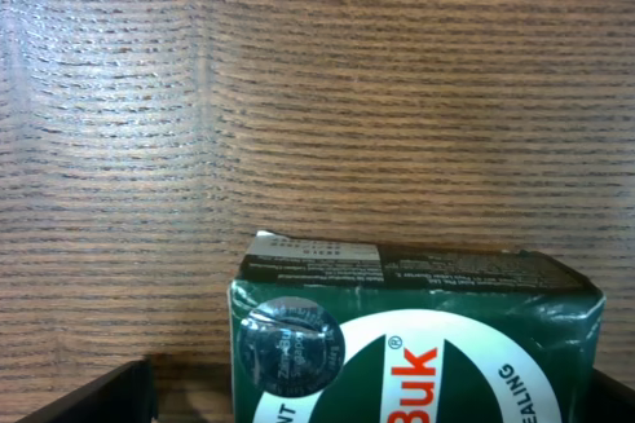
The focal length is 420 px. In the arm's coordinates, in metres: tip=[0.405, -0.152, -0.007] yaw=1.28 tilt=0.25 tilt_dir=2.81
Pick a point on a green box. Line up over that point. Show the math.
Green box: pixel (414, 349)
Spot straight below the gripper: (355, 382)
Gap right in the image ≈ 0.010 m
Gap up in the image ≈ 0.018 m
Image right, in the arm's axes = (cos(yaw), sin(yaw)) = (cos(1.28), sin(1.28)) = (0.287, 0.958)
Image up, in the arm's axes = (-sin(yaw), cos(yaw)) = (-0.958, 0.287)
Move = gap right × image right + gap up × image up = 0.010 × (0.287, 0.958) + 0.018 × (-0.958, 0.287) = (-0.014, 0.015) m
Goal = tip + move = (0.405, -0.152) + (-0.014, 0.015) = (0.391, -0.137) m
Distance to move = √((-0.014)² + 0.015²) = 0.021 m
Lined up to begin with (within 0.02 m)? 0.021 ≥ 0.02, so no
